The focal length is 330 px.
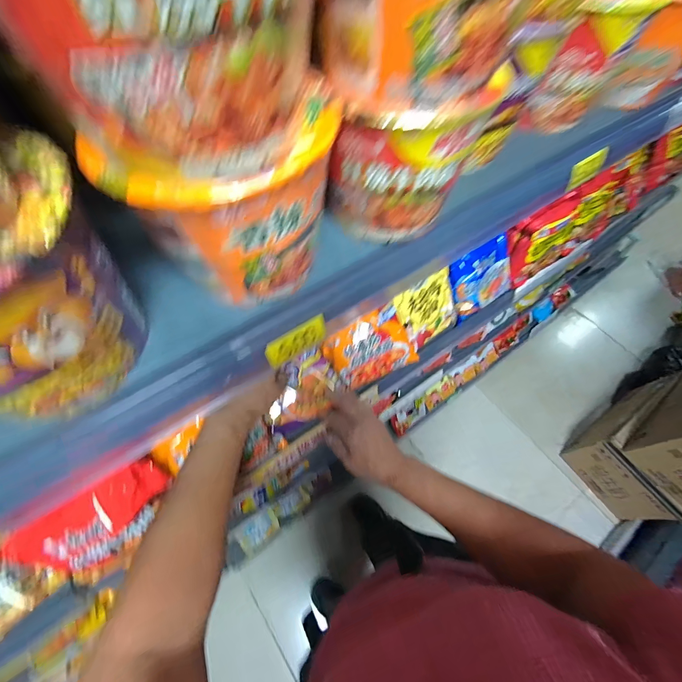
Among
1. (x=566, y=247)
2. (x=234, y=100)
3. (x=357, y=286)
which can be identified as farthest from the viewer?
(x=566, y=247)

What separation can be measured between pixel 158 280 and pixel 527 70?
32.7cm

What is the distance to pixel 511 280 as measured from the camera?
0.687m

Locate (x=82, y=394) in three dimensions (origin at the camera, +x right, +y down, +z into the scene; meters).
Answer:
(-0.149, 0.031, 0.187)

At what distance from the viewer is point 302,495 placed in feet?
3.683

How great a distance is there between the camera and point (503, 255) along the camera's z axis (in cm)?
65.9

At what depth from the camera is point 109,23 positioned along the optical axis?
90mm

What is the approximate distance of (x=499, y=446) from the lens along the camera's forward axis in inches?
61.25

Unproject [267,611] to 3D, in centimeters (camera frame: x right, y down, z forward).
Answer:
(-26.0, 96.1, 115.6)

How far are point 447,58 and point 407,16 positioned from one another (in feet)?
0.092

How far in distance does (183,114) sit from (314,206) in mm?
92

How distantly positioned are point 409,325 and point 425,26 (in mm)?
467

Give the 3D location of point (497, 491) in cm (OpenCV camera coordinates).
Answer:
(74.4, 71.4, 154.8)

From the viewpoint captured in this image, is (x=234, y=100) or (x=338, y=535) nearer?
(x=234, y=100)

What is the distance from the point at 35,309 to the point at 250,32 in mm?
134

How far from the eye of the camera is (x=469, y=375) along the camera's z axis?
141.8cm

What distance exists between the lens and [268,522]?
1.089m

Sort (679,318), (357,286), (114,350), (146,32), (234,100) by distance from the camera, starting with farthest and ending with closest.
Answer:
(679,318)
(357,286)
(114,350)
(234,100)
(146,32)

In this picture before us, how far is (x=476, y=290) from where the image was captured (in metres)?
0.629

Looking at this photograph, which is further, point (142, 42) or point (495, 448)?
point (495, 448)

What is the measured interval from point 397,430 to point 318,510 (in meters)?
0.452

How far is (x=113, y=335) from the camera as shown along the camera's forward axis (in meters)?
0.186

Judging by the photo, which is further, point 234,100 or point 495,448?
point 495,448
